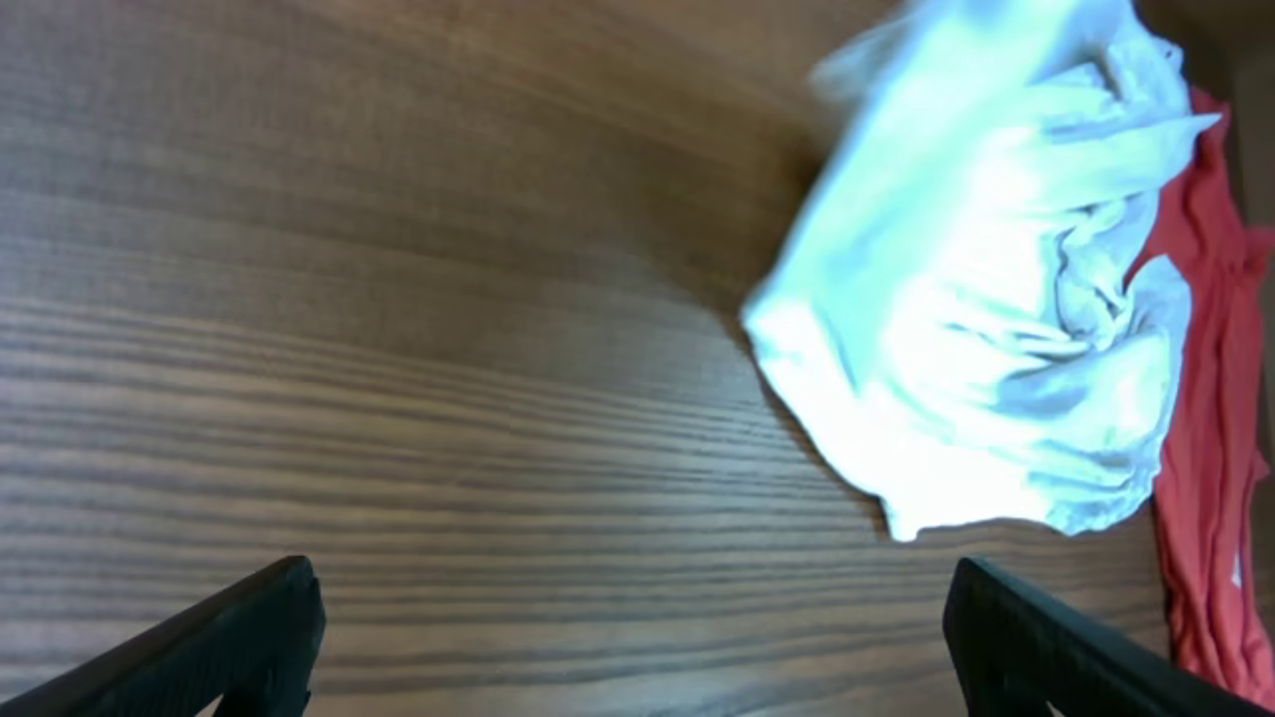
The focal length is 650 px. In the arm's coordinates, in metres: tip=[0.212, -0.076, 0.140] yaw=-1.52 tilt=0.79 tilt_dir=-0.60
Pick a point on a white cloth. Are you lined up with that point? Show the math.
White cloth: pixel (971, 359)
Where the gripper would land, going straight down: (403, 507)
Error right in the image ~ 0.350 m
Error up in the image ~ 0.081 m
Image right, in the arm's axes = (cos(yaw), sin(yaw)) = (cos(-1.52), sin(-1.52)) = (0.051, -0.999)
Image up, in the arm's axes = (-sin(yaw), cos(yaw)) = (0.999, 0.051)
Move = error right * image right + error up * image up = 0.350 * (0.051, -0.999) + 0.081 * (0.999, 0.051) = (0.099, -0.346) m
Goal = tip + move = (0.212, -0.076) + (0.099, -0.346) = (0.311, -0.422) m
Length of the move = sqrt(0.099**2 + (-0.346)**2) = 0.360 m
Lined up (within 0.02 m)? 0.360 >= 0.02, so no
